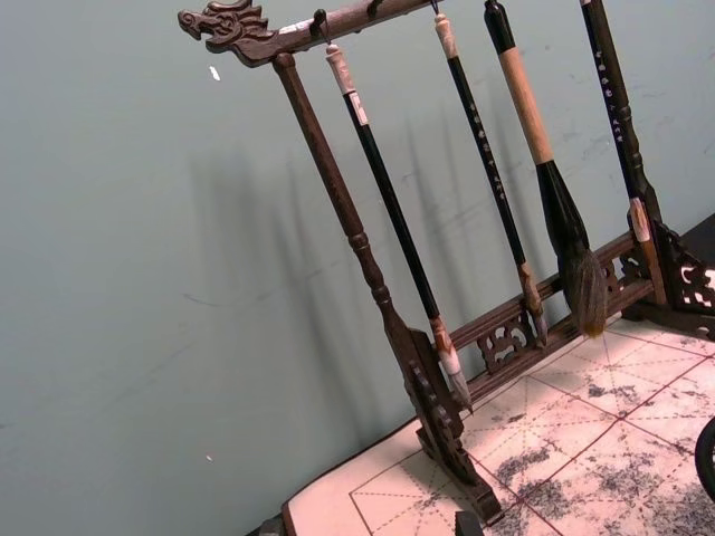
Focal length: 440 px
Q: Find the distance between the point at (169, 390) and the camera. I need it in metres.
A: It's about 0.351m away.
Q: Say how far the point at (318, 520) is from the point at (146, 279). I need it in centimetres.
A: Around 21.5cm, point to point.
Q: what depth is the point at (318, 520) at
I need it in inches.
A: It's about 11.4in away.
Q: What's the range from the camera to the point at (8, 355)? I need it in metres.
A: Somewhere near 0.313m.
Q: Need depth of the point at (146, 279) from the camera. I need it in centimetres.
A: Roughly 33.8cm from the viewpoint.
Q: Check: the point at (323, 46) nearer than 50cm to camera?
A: yes
